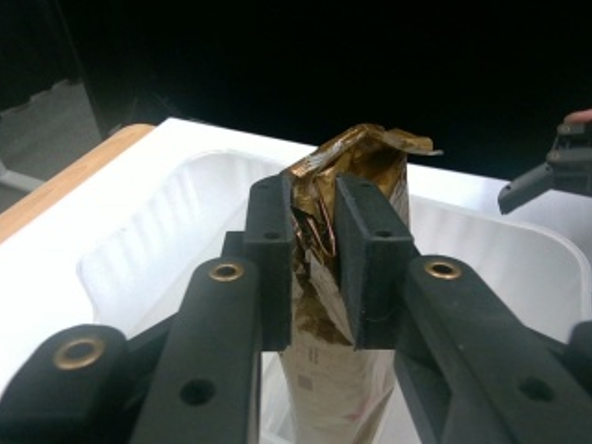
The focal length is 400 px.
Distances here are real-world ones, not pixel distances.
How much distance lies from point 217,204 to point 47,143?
1.87 m

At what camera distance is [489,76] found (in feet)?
3.12

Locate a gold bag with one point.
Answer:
[328,278]

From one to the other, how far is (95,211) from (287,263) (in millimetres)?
360

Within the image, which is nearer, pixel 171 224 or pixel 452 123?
pixel 171 224

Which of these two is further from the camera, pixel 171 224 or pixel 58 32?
pixel 58 32

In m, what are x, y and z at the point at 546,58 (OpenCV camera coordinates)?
(0.553, -0.362, 0.895)

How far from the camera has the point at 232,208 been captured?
0.30 metres

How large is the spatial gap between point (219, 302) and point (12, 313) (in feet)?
1.01

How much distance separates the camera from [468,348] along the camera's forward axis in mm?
57

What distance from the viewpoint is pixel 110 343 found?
60 millimetres

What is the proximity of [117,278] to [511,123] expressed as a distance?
1.03 m

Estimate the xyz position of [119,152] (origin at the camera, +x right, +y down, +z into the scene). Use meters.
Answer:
(-0.216, -0.085, 0.480)

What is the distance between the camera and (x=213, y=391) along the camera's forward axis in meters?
0.05

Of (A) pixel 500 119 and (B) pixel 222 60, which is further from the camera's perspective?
(B) pixel 222 60

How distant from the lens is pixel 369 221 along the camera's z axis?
0.09 metres

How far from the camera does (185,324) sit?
6.2 centimetres

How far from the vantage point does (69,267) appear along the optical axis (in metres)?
0.33

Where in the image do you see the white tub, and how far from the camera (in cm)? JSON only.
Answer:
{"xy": [132, 250], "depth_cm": 23.7}
